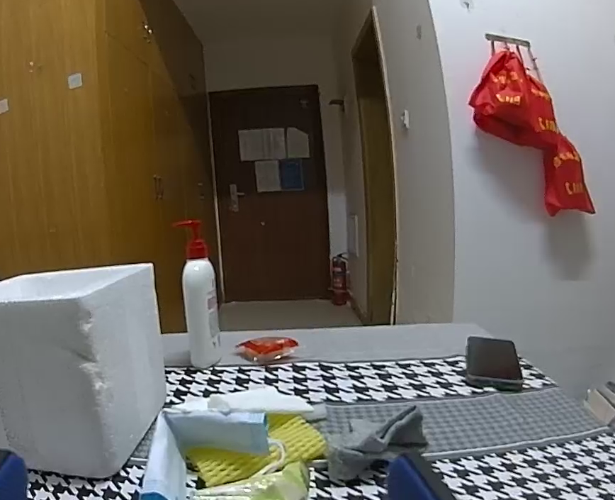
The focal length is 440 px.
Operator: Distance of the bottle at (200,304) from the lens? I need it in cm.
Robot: 55 cm.
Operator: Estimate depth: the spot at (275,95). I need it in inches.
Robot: 157 in.
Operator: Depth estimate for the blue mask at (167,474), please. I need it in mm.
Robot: 267 mm.
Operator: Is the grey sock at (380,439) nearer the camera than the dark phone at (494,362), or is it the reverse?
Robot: The grey sock.
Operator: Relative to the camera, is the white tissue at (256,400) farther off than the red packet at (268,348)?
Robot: No.
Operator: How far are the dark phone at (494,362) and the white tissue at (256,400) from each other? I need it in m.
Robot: 0.33 m.
